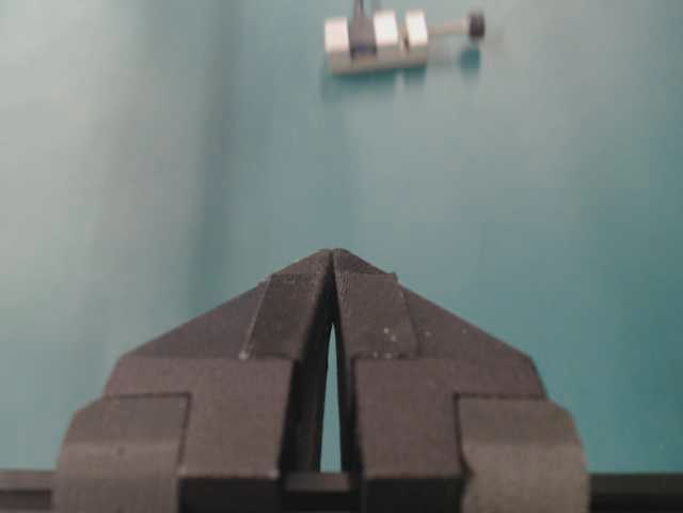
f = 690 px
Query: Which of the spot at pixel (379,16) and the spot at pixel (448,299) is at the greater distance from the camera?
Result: spot at pixel (379,16)
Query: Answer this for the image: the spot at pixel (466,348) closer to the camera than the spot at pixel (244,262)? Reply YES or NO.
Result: YES
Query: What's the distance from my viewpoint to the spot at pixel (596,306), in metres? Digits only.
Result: 0.36
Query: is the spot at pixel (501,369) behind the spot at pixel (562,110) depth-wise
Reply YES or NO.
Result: NO
